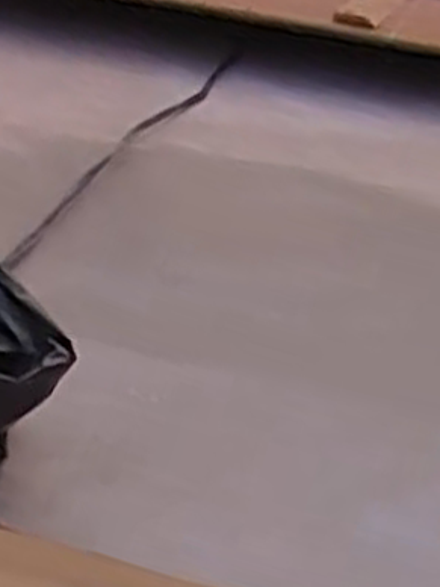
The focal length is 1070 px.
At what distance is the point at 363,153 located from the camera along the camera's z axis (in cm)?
151.6

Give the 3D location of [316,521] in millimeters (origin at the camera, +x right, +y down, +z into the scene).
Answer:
(59, 137, 640)

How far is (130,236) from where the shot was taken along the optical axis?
124.8 cm

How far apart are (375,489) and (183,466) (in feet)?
0.407

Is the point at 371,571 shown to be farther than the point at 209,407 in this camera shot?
No

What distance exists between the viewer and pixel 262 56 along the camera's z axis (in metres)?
1.829

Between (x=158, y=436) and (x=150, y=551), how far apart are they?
121mm

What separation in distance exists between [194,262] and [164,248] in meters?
0.044

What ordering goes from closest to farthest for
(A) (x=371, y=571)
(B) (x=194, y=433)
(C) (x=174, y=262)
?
(A) (x=371, y=571) < (B) (x=194, y=433) < (C) (x=174, y=262)

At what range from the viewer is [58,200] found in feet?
4.400

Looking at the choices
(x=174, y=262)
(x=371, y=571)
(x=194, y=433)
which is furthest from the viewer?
(x=174, y=262)

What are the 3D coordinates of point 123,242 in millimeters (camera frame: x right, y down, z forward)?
(-110, -57, 1234)

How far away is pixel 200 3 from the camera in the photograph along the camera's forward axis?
183.1cm

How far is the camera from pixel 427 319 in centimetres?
114.8

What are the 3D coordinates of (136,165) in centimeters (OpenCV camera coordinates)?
(-10.6, -16.0, 139.4)

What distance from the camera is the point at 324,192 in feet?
4.626

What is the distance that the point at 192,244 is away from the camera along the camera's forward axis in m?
1.232

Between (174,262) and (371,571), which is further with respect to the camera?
(174,262)

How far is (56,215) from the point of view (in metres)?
1.313

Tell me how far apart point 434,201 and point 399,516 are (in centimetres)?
82.1

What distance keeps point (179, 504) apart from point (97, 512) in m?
0.051

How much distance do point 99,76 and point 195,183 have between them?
0.519 meters
